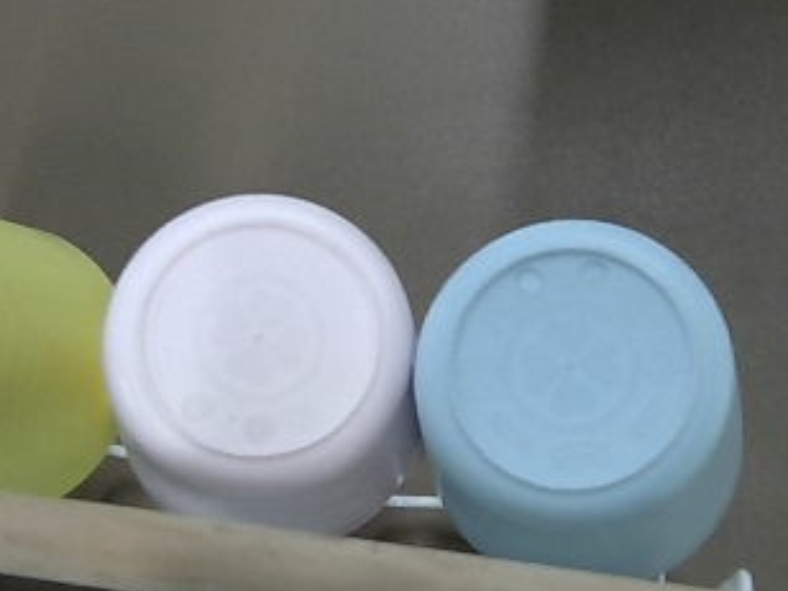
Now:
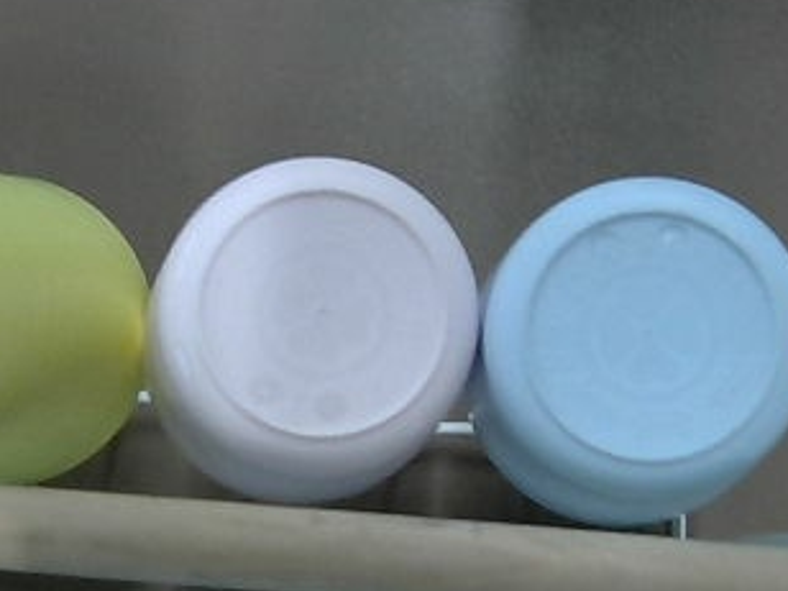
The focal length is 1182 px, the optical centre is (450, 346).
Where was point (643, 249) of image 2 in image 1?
[569, 290]
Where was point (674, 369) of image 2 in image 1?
[592, 407]
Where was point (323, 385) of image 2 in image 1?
[252, 407]
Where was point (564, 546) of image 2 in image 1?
[460, 566]
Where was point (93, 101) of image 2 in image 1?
[119, 175]
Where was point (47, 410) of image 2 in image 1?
[8, 433]
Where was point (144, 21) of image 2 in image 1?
[174, 104]
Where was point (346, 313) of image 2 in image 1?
[280, 340]
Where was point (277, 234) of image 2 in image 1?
[221, 262]
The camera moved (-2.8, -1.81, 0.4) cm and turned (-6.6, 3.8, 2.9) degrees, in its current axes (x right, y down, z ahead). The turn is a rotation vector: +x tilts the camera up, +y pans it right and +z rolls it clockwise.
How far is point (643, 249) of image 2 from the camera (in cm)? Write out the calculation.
Same point in image 1: (569, 290)
Lens distortion: small
With the camera's turn undone = (569, 290) rotated by (6.6, -3.8, -2.9) degrees = (485, 149)
Parallax in x = 485 - 643 = -158 px
Pixels from centre = 485 - 450 = 35 px
Depth = (focal length * move right - pixels from centre * move ahead) / parallax = (1182 * (-2.8) - 35 * 0.4) / (-158) = (-3309.6 - 14) / (-158) = -3323.6 / (-158) = 21.0 cm
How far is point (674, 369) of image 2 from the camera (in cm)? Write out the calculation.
Same point in image 1: (592, 407)
Lens distortion: small
With the camera's turn undone = (592, 407) rotated by (6.6, -3.8, -2.9) degrees = (512, 265)
Parallax in x = 512 - 674 = -162 px
Pixels from centre = 512 - 450 = 62 px
Depth = (focal length * move right - pixels from centre * move ahead) / parallax = (1182 * (-2.8) - 62 * 0.4) / (-162) = (-3309.6 - 24.8) / (-162) = -3334.4 / (-162) = 20.6 cm
